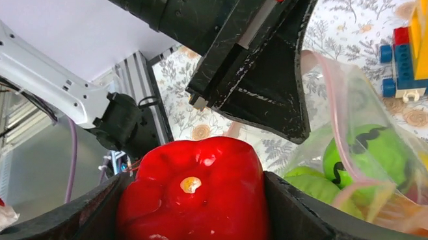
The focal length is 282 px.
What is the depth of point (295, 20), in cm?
15.4
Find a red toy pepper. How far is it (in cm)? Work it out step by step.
Location: (194, 211)
Edges: (117, 220), (267, 211)
Span in pixels = sqrt((267 - 117)^2 + (220 - 211)^2) = 150 px
Physical span: about 6.2 cm
Distance = focal length * physical span / span in pixels = 282 * 6.2 / 150 = 11.7 cm
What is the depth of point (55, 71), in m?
0.397
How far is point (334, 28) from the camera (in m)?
0.507
